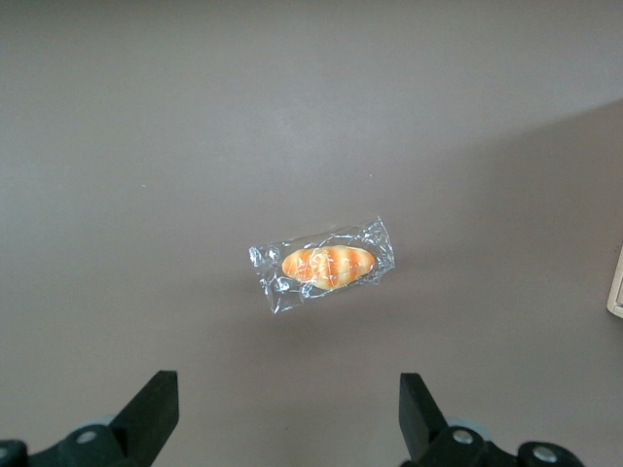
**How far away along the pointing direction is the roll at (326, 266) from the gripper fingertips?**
The roll at (326, 266): 0.368 metres.

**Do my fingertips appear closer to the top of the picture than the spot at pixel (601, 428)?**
Yes.

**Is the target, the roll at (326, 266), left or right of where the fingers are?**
It's right for the roll at (326, 266).

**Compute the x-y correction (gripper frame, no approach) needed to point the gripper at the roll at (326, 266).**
It's 0.032 metres right and 0.048 metres down in the gripper's frame.

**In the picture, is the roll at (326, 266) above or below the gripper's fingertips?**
The roll at (326, 266) appears above the gripper's fingertips in the picture.

